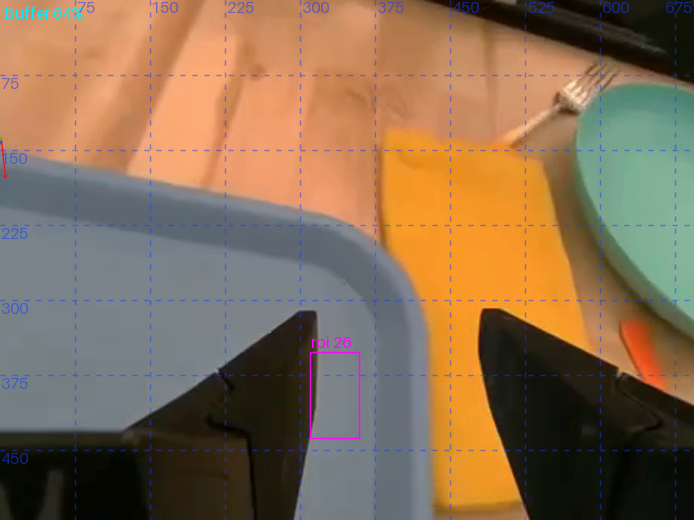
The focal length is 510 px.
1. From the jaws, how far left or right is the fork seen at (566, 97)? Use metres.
0.175 m to the right
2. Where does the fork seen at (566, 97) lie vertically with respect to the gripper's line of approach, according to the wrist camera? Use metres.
0.020 m up
